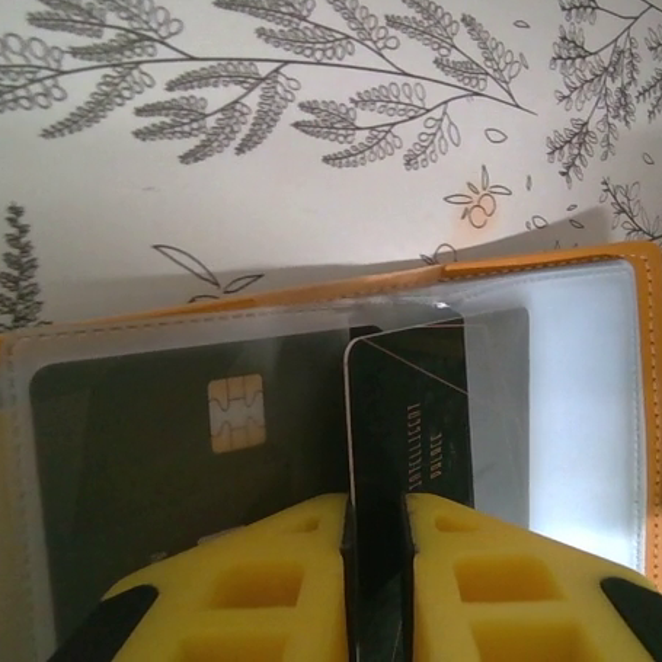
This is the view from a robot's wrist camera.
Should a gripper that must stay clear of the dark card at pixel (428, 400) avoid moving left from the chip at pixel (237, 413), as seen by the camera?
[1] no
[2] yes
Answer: 1
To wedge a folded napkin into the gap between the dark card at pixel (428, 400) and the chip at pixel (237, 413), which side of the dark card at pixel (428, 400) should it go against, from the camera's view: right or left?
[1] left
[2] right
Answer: 1
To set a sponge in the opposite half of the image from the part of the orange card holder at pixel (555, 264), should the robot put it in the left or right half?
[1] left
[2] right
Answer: 1
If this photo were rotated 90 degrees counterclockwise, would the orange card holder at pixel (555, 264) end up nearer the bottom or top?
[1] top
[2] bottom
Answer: 1
